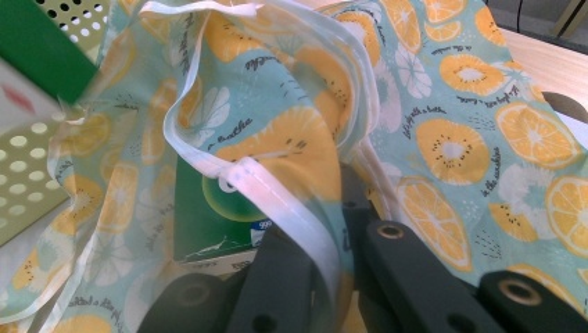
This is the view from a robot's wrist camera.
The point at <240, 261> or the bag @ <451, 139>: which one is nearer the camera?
point at <240, 261>
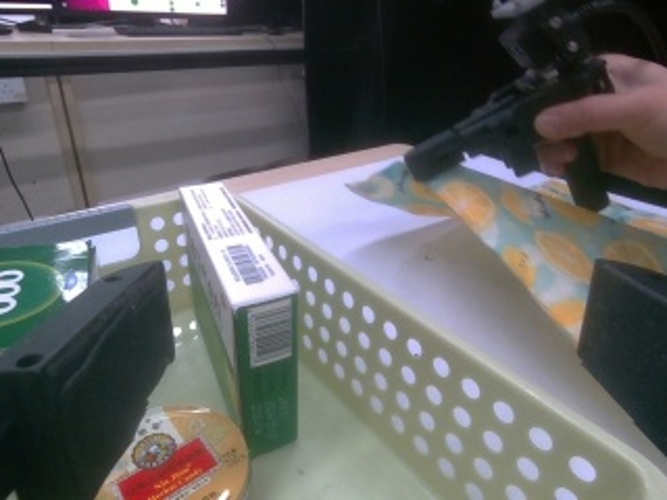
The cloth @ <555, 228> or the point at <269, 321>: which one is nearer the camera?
point at <269, 321>
